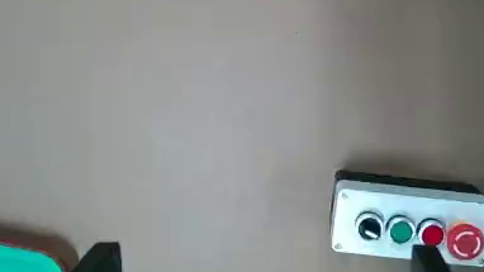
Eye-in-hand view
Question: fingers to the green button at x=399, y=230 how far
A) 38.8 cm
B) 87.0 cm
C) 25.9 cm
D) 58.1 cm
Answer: A

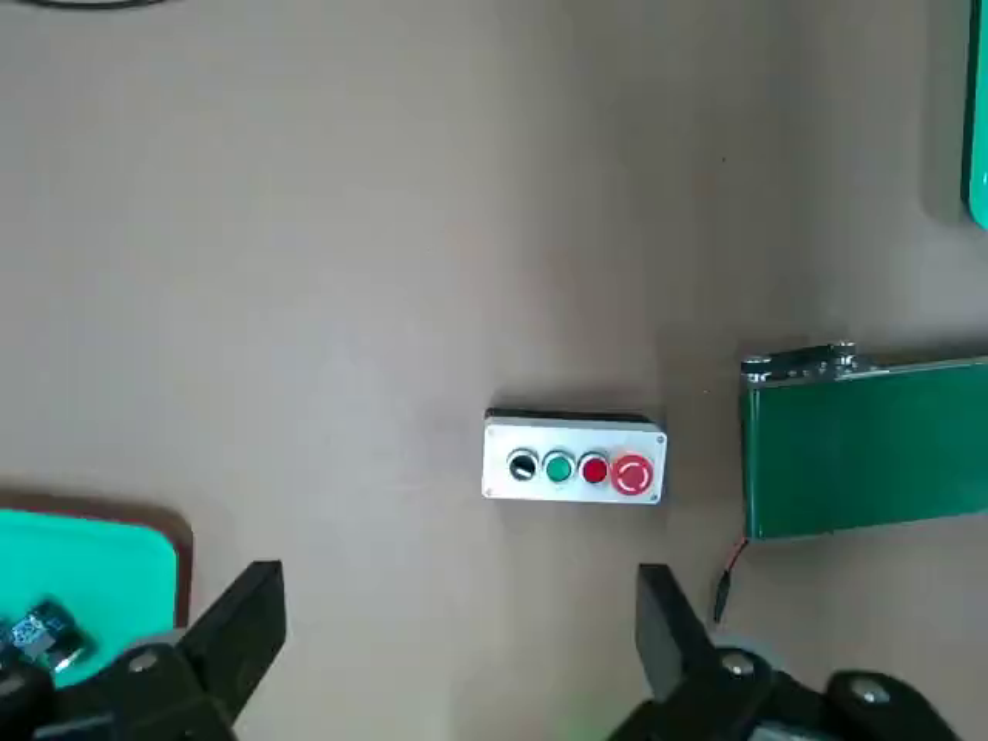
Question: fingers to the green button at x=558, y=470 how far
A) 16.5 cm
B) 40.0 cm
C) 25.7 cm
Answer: B

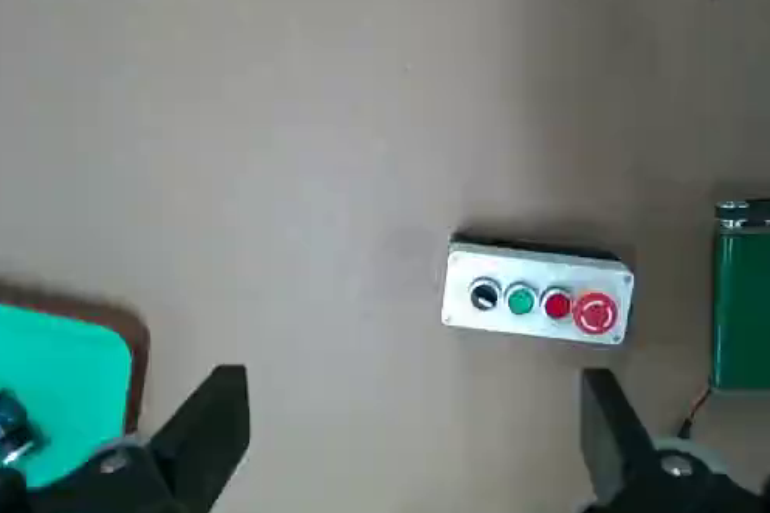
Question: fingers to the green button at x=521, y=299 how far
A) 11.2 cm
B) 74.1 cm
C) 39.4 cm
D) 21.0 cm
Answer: C

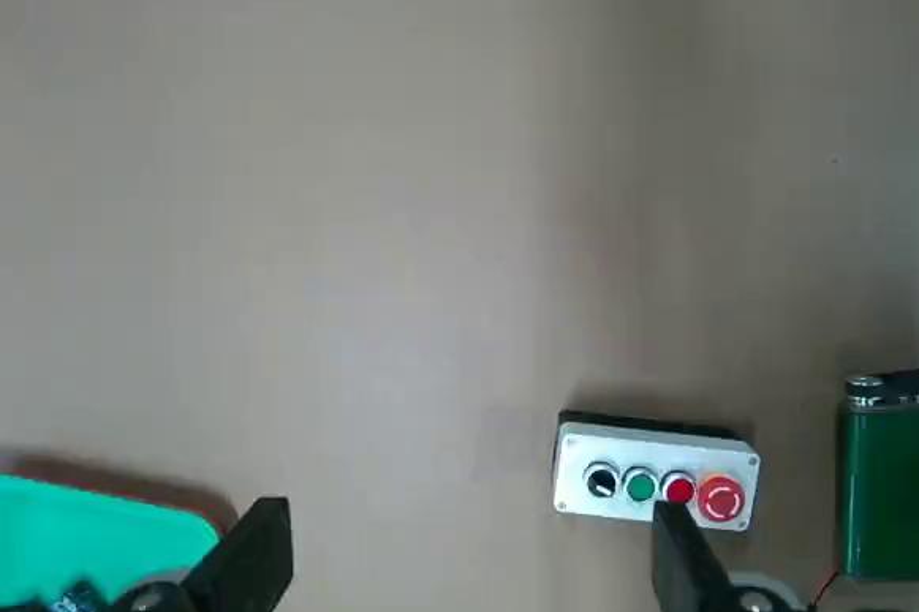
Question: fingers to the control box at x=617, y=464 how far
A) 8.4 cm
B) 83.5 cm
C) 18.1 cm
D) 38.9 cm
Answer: D

